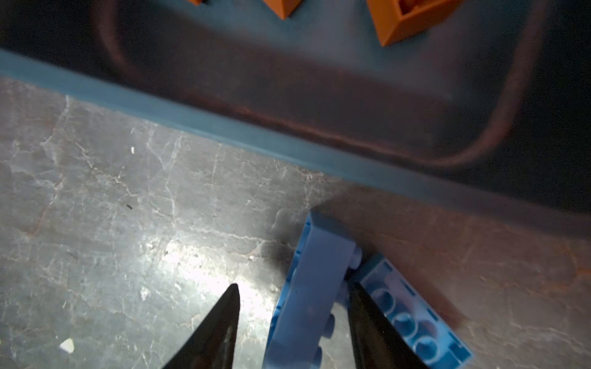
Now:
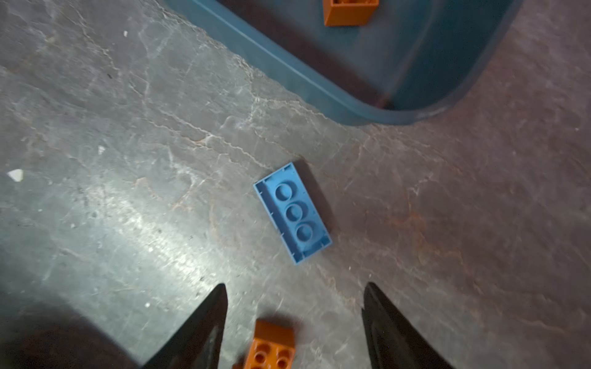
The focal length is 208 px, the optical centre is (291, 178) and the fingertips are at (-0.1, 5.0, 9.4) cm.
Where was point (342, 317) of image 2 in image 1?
out of view
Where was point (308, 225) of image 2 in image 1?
[426, 334]
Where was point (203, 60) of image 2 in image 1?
[229, 149]
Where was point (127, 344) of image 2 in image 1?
out of view
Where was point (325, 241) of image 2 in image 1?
[460, 352]
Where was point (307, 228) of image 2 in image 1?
[428, 340]
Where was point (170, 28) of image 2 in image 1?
[180, 125]
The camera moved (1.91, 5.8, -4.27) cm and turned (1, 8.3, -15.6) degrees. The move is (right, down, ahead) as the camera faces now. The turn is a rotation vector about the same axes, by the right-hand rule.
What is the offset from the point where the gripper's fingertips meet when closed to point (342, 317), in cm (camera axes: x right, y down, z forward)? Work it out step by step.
Same point in image 1: out of view, so can't triangulate
Depth ≈ 16.9 cm
Right of the camera ≈ 4.2 cm
Down from the camera ≈ 10.6 cm
Offset = (right, down, depth) - fingertips = (4.2, 10.6, 16.9) - (-0.1, 5.0, 9.4) = (4.3, 5.6, 7.5) cm
Would closing now pinch that exact spot? no
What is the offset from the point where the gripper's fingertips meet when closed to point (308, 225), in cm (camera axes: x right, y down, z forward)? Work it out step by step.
Same point in image 1: (426, 334)
Lens distortion: small
With the camera's turn undone = (426, 334) rotated by (-1, -8.3, 15.6) degrees = (345, 355)
Parallax in y = 355 - 225 = 130 px
Pixels from centre = 355 - 178 = 177 px
Depth = (focal length * move down - pixels from centre * move ahead) / parallax = (208 * 5.8 - 177 * (-4.27)) / 130 = (1206.4 - (-755.79)) / 130 = 1962.19 / 130 = 15.1 cm
Right of the camera ≈ 1.2 cm
Down from the camera ≈ 3.2 cm
Offset = (right, down, depth) - fingertips = (1.2, 3.2, 15.1) - (-0.1, 5.0, 9.4) = (1.3, -1.8, 5.7) cm
Would closing now pinch that exact spot? no
